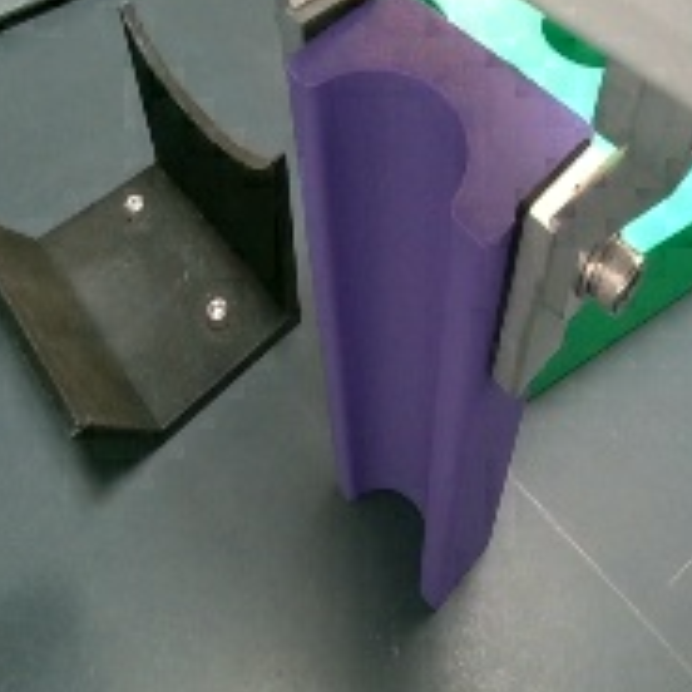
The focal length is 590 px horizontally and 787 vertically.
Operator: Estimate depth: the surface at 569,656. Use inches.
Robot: 8.4 in
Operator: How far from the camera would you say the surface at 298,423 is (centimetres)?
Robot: 26.4 cm
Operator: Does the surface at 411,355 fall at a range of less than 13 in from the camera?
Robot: yes
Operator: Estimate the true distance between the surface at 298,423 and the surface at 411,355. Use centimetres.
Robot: 8.0 cm
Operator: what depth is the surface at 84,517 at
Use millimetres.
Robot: 244 mm
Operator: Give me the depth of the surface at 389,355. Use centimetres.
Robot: 20.3 cm
